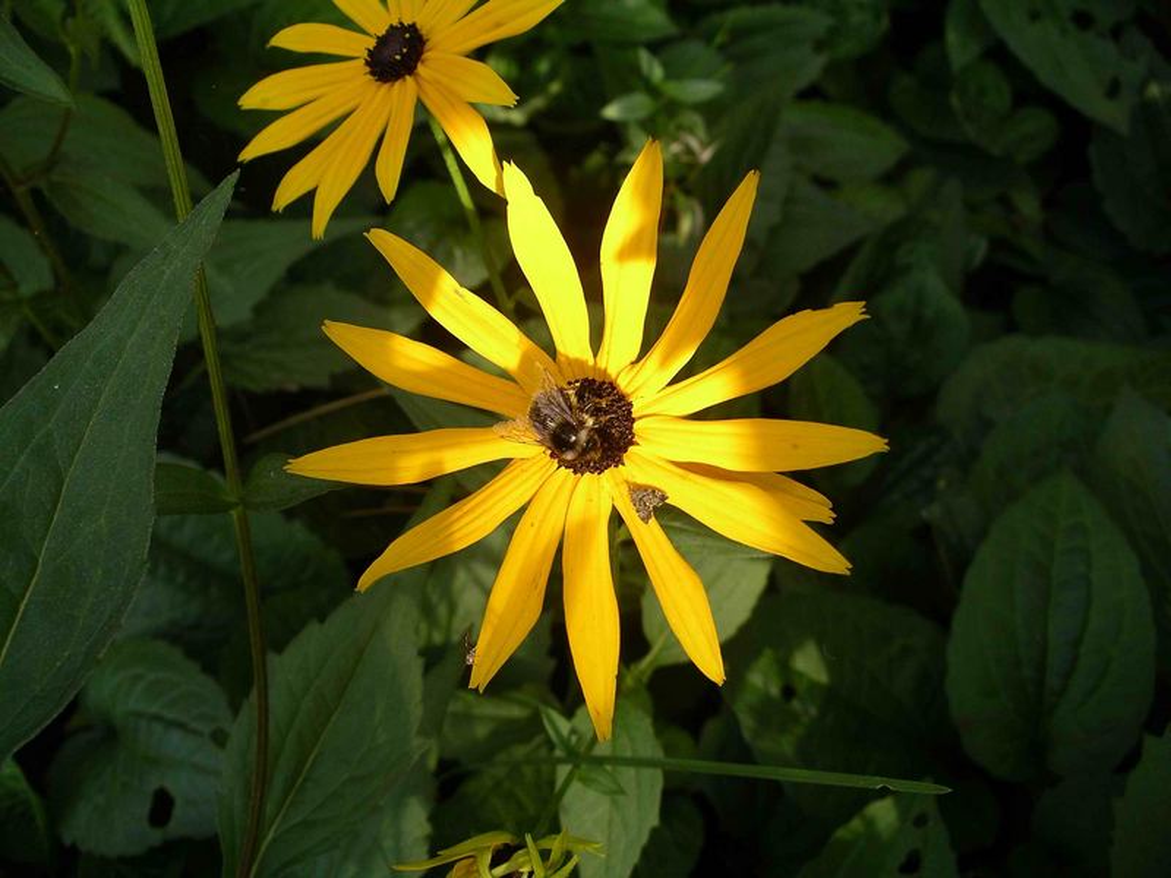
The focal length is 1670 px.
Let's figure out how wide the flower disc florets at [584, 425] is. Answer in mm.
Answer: approximately 14 mm
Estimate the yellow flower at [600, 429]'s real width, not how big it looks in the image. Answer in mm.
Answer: approximately 74 mm
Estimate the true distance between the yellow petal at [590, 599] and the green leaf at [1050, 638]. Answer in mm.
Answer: approximately 106 mm
